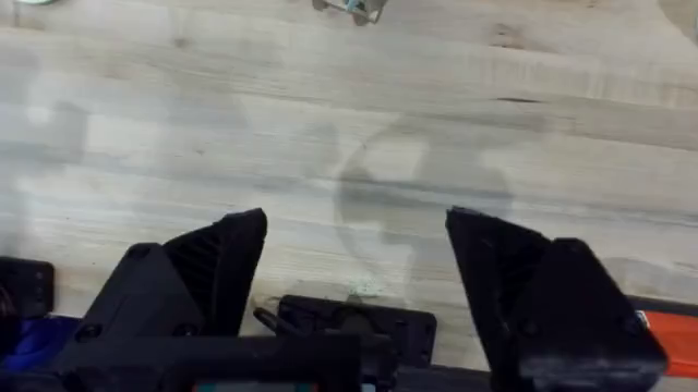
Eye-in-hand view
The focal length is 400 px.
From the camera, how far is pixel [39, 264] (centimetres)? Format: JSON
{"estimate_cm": 51}
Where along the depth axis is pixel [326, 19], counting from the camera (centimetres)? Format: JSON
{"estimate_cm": 47}
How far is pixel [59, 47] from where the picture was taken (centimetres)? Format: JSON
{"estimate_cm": 48}
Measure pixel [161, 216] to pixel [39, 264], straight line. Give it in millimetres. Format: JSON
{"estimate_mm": 171}
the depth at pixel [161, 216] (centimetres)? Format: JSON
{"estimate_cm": 50}
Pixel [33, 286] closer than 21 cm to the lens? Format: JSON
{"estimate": false}
